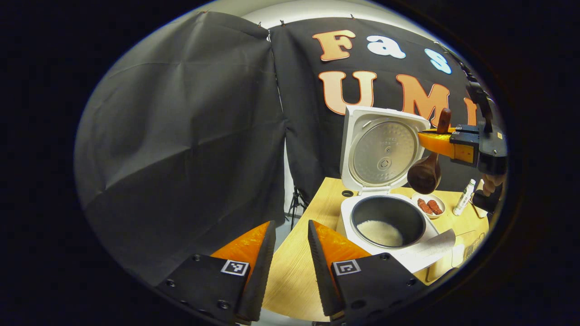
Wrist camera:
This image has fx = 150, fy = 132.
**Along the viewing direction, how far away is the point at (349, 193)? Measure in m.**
0.640 metres.

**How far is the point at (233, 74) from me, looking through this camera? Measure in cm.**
I'd estimate 49.7 centimetres.

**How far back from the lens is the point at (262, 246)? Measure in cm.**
It's about 9.4 centimetres away.

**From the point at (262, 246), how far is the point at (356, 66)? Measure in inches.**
Somewhere around 36.5 inches.

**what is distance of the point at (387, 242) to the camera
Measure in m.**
Close to 0.279 metres.

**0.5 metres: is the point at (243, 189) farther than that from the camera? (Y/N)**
Y.

